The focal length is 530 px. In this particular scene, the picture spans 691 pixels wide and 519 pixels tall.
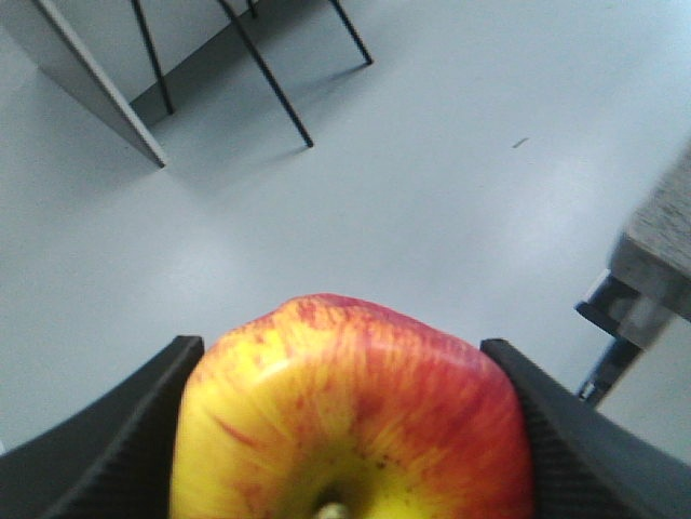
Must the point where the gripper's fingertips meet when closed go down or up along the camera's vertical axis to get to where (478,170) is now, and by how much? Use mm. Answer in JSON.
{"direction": "up", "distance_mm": 209}

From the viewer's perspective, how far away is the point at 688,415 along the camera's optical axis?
0.968m

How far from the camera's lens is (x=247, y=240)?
54.61 inches

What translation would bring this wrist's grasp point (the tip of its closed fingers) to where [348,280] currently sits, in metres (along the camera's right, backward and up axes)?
(0.007, -1.147, -0.064)

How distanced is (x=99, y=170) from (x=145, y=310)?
0.528 m

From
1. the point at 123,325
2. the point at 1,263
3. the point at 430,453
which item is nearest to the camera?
the point at 430,453

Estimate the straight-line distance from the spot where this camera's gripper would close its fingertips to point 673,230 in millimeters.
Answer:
228

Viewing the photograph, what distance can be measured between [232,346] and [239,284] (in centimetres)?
126.2

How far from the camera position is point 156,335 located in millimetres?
1306

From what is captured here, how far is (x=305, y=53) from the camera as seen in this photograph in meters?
1.711

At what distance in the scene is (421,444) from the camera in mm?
80

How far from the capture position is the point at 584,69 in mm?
1461

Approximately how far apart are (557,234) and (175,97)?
48.41 inches

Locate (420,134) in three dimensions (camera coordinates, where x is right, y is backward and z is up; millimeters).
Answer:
(204, -1451, 290)

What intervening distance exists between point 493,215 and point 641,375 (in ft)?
1.502

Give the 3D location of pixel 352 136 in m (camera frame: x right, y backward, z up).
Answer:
(0.020, -1.495, 0.293)

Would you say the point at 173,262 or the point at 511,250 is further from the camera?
the point at 173,262

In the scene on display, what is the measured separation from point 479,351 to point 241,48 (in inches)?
73.08

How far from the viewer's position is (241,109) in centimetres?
163.8

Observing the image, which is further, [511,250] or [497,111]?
[497,111]

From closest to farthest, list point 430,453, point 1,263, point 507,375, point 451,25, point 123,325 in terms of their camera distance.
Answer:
1. point 430,453
2. point 507,375
3. point 123,325
4. point 1,263
5. point 451,25

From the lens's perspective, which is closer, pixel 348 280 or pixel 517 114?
pixel 348 280

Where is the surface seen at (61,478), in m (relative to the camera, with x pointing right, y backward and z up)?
(-0.036, -0.067, -0.030)

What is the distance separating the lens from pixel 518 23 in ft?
5.240

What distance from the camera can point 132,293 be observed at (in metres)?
1.374

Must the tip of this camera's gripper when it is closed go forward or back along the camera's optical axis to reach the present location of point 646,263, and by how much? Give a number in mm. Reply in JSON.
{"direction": "forward", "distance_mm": 164}

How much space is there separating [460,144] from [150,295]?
891 mm
